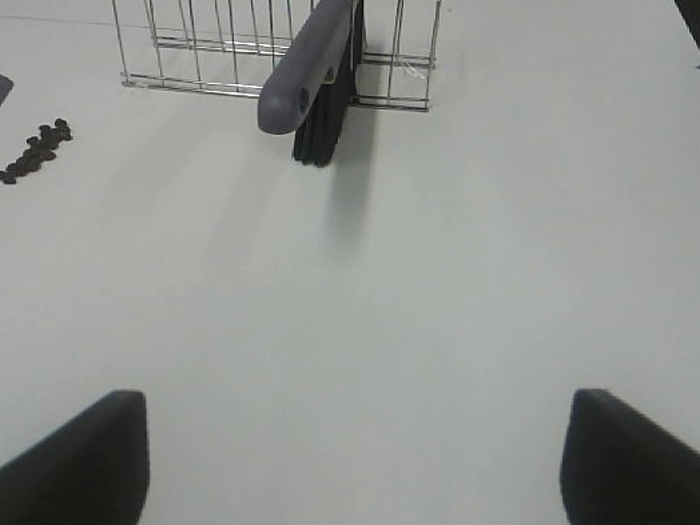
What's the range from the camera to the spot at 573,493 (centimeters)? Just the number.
11.6
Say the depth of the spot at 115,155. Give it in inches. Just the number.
22.9
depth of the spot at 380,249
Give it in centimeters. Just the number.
50.8
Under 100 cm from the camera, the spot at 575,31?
Yes.
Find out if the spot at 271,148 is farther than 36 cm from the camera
Yes.
